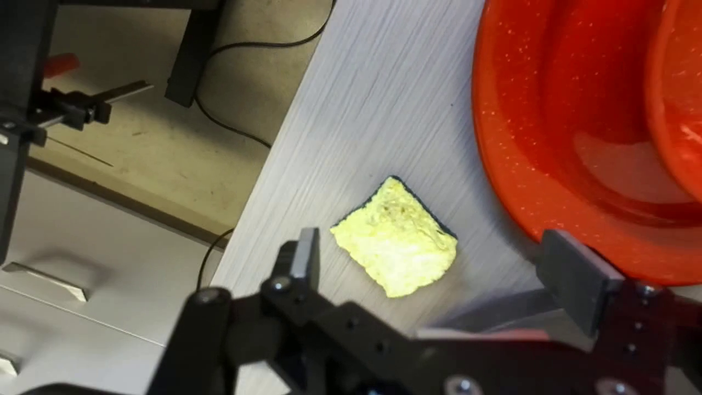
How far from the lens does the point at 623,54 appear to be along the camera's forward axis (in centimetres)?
20.3

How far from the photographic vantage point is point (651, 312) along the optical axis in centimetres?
10.3

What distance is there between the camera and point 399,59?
21.2cm

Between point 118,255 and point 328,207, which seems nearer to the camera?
point 328,207

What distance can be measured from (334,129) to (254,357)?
0.142 m

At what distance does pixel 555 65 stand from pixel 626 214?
99 millimetres

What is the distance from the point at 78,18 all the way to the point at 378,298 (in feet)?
3.984

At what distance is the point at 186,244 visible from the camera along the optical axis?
119.5 centimetres

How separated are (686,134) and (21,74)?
48.6 cm

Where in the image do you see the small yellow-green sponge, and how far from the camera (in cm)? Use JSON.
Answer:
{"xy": [396, 241], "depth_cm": 23.7}

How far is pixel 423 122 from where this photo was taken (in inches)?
8.88

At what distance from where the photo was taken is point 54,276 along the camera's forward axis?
0.867 meters

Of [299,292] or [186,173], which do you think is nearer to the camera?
[299,292]

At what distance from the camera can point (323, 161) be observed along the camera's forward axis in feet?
0.775

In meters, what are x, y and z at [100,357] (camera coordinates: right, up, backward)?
(-0.498, -0.320, -0.802)

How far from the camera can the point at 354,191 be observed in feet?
0.802

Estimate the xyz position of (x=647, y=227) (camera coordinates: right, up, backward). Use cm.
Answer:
(17.2, -1.7, -23.2)

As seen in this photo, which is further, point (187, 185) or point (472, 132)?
point (187, 185)
